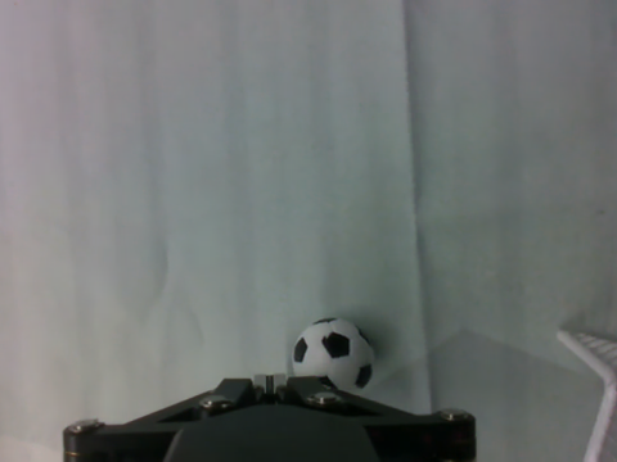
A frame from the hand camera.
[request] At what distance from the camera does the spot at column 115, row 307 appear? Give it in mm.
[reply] 273
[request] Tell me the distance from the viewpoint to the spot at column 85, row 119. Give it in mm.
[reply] 266
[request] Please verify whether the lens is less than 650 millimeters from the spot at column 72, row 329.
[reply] Yes.
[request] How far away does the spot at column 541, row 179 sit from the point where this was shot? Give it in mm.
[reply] 255
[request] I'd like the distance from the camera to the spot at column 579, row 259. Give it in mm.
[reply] 257
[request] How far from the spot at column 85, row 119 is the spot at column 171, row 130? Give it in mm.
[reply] 41
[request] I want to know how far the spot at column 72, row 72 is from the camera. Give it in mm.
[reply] 264
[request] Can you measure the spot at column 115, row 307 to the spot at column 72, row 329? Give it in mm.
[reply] 24
